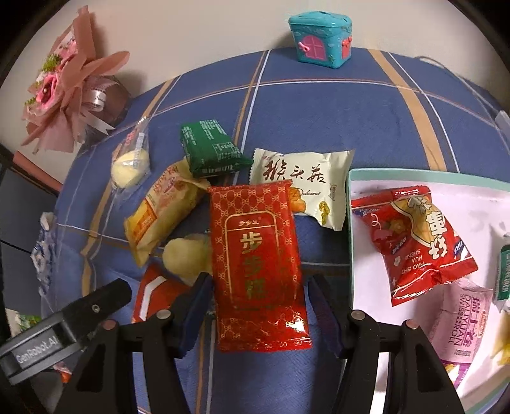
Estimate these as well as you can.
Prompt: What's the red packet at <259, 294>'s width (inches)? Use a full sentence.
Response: Measured across, the red packet at <259, 294> comes to 2.1 inches.

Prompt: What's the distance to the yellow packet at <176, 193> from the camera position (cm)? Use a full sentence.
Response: Measured from the camera, the yellow packet at <176, 193> is 15.2 centimetres away.

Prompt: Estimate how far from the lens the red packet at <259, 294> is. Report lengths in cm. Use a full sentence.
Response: Looking through the camera, the red packet at <259, 294> is about 10.8 centimetres away.

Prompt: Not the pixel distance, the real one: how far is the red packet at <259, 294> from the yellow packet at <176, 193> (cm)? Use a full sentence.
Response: The Euclidean distance from the red packet at <259, 294> to the yellow packet at <176, 193> measures 10.5 centimetres.

